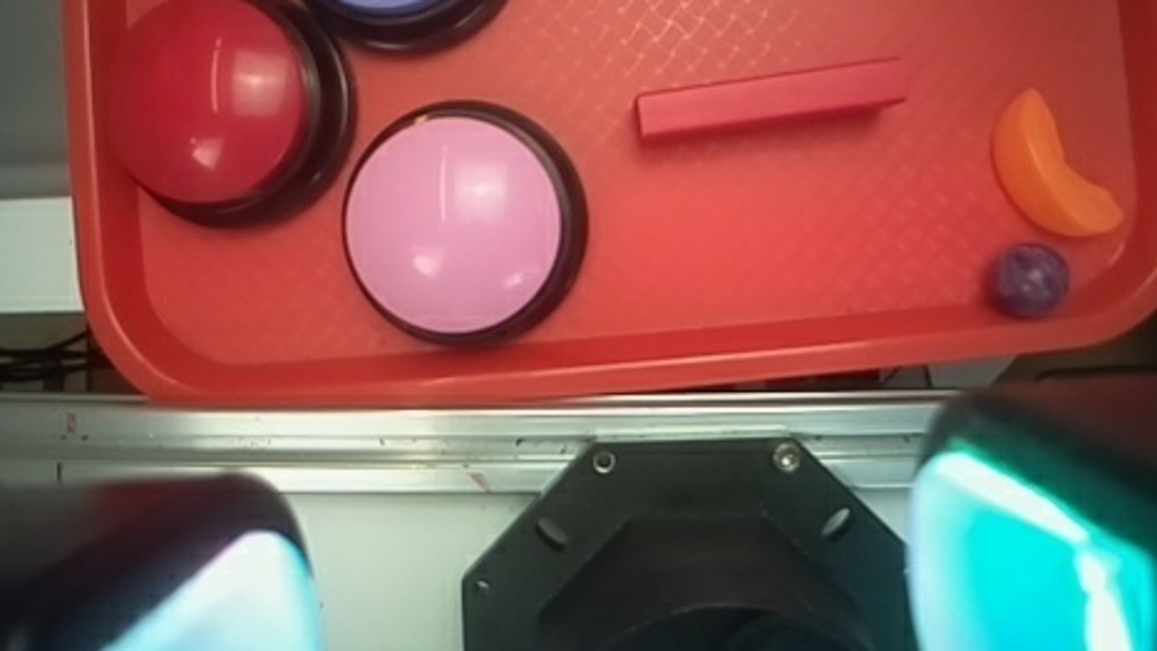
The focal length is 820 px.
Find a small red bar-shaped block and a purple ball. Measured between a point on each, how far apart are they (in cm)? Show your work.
Small red bar-shaped block: at (770, 100), depth ≈ 27.2 cm
Purple ball: at (1031, 277), depth ≈ 28.1 cm
Offset in the image plane ≈ 11.0 cm
Depth offset = 28.1 − 27.2 = 0.9 cm
Total distance = √(offset in the image plane² + depth offset²) = √(11.0² + 0.9²) = 11.0 cm
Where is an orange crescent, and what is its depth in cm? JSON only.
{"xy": [1051, 170], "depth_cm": 29.0}
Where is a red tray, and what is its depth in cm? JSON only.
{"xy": [691, 294], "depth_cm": 29.8}
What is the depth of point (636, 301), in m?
0.30
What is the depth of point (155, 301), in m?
0.29
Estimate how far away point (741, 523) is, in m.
0.25
